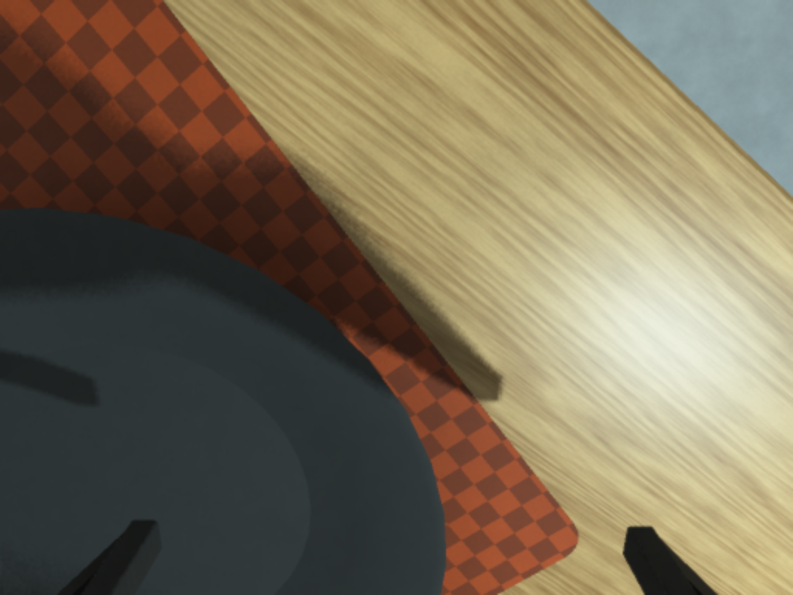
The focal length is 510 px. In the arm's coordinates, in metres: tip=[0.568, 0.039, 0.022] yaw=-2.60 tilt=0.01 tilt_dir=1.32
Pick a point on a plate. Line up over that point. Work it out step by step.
Plate: pixel (195, 423)
Spot straight below the gripper: (394, 470)
Error right in the picture: about -0.062 m
Error up in the picture: about 0.004 m
Picture right, in the arm's axes = (cos(yaw), sin(yaw)) = (cos(-2.60), sin(-2.60)) = (-0.857, -0.516)
Picture up, in the arm's axes = (-sin(yaw), cos(yaw)) = (0.516, -0.857)
Move = error right * picture right + error up * picture up = -0.062 * (-0.857, -0.516) + 0.004 * (0.516, -0.857) = (0.055, 0.029) m
Goal = tip + move = (0.568, 0.039) + (0.055, 0.029) = (0.623, 0.068) m
Length of the move = sqrt(0.055^2 + 0.029^2) = 0.062 m
Already lined up (within 0.02 m)? 0.062 >= 0.02, so no
